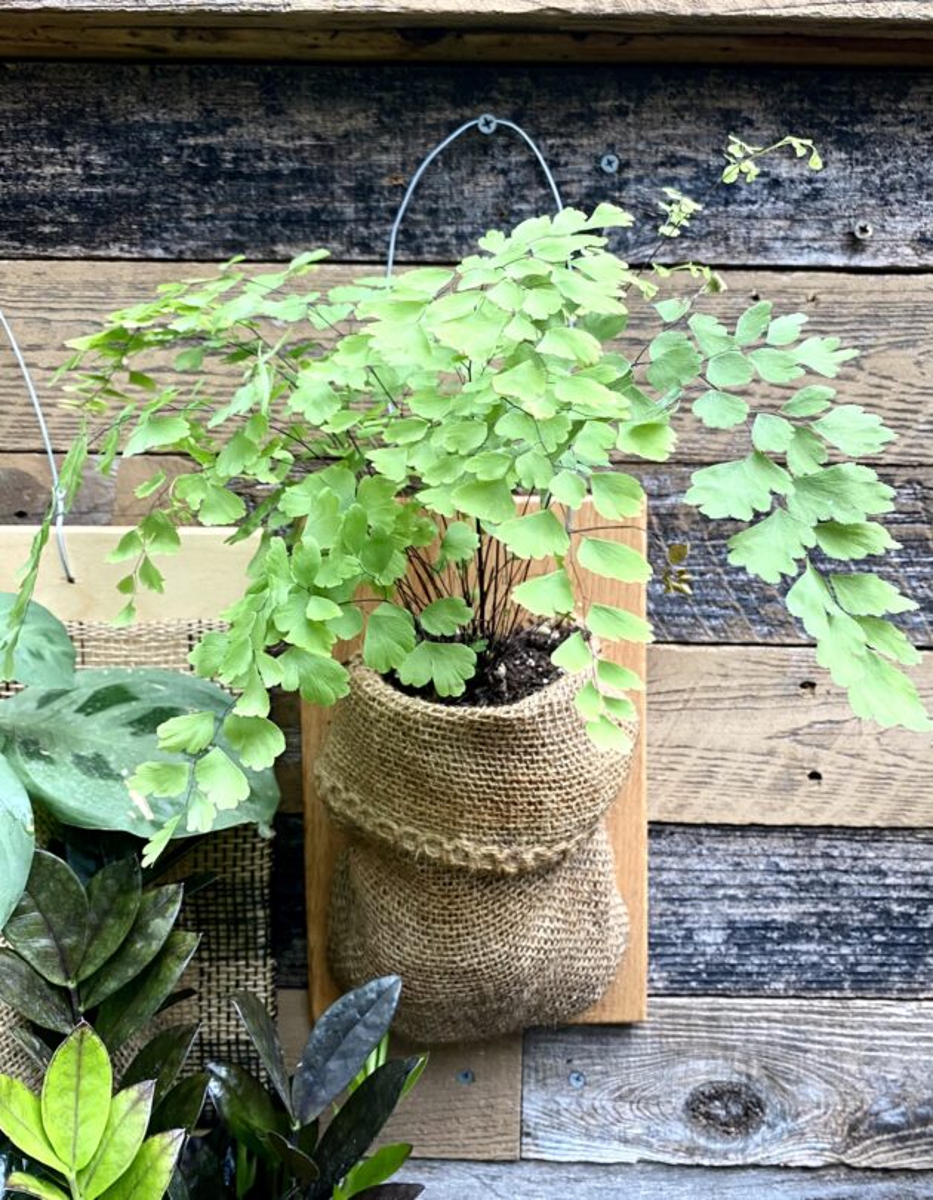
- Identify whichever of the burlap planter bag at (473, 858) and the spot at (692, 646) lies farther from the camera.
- From the camera's viewpoint, the farther of the burlap planter bag at (473, 858) and the spot at (692, 646) is the spot at (692, 646).
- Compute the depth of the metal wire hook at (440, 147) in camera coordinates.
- The distance from the camera to the metal wire hook at (440, 147) comes out to 860 millimetres.
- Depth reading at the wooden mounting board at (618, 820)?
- The wooden mounting board at (618, 820) lies at roughly 842 millimetres from the camera.
